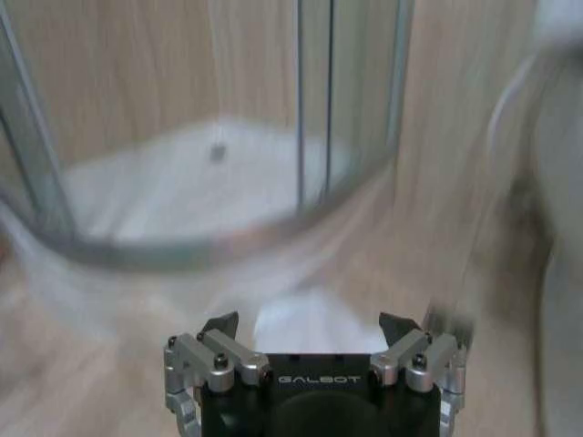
[request] distance from camera to the surface at (53, 408), in inches? Tell me briefly.
[reply] Looks like 22.9 inches.
[request] distance from camera to the surface at (507, 198), in inches? Tell me briefly.
[reply] Looks like 33.4 inches.
[request] distance from camera to the surface at (340, 395), in inches? Tell me briefly.
[reply] Looks like 4.9 inches.
[request] distance from camera to the surface at (71, 21), in inches? Tell me briefly.
[reply] Looks like 36.5 inches.
